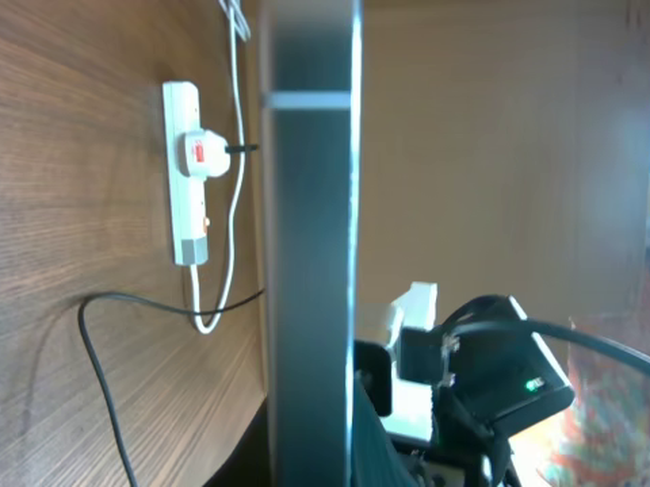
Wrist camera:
Guess how far the point at (248,437) is from the lens. Roughly is fine.
~3 inches

Need depth of the point at (150,87) from the camera. Roughly is fine.
~18 inches

For my depth test, please say which of the point at (31,386) and the point at (176,302) is the farther object.
The point at (176,302)

The point at (45,272) — depth? Roughly is fine.
~11 inches

What distance is there between the point at (150,87) and the point at (45,272)? Roughly is fine.
~10 inches

how far away is the point at (459,145) from the camera in this shot
Roughly is fine.
~34 inches

If I'm looking through this camera, how far away is the point at (554,43)? Roughly is fine.
~32 inches

dist the point at (31,386) to the point at (248,437)? Roughly is fine.
~11 inches

